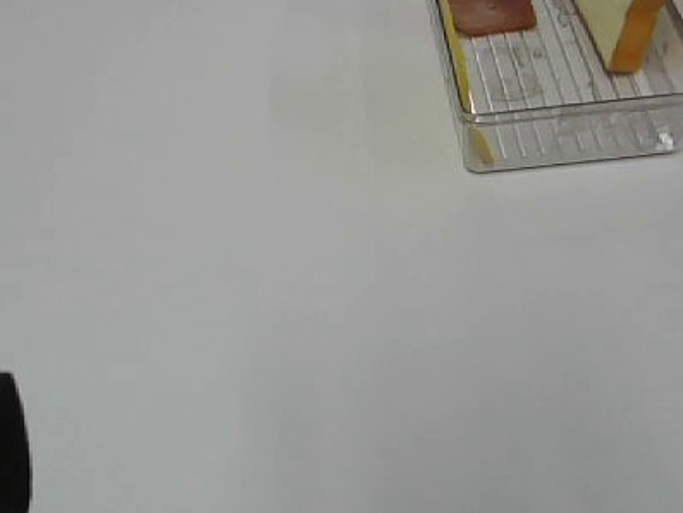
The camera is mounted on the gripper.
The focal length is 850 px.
Input: camera to the point at <351, 112> longer than camera to the point at <663, 364>?
[A] No [B] Yes
Output: [B] Yes
Input: Is the distance from the camera to the point at <303, 214> greater than the distance to the point at <181, 434>?
[A] No [B] Yes
Output: [B] Yes
Input: Measure the point at <625, 341> to the point at <181, 434>, straight line.
[A] 45 centimeters [B] 21 centimeters
Output: [B] 21 centimeters
